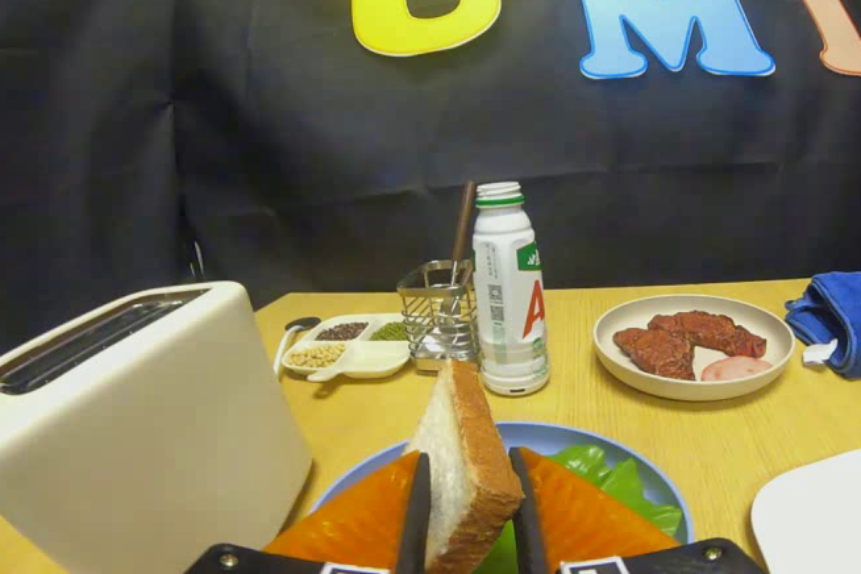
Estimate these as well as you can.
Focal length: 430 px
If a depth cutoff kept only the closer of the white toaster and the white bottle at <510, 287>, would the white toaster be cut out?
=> no
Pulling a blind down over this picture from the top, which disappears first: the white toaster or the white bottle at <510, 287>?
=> the white bottle
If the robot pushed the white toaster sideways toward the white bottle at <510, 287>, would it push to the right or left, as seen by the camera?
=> right
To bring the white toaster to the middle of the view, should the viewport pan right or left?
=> left
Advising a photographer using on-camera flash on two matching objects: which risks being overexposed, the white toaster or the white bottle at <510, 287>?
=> the white toaster
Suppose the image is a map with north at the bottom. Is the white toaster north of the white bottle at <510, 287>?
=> yes
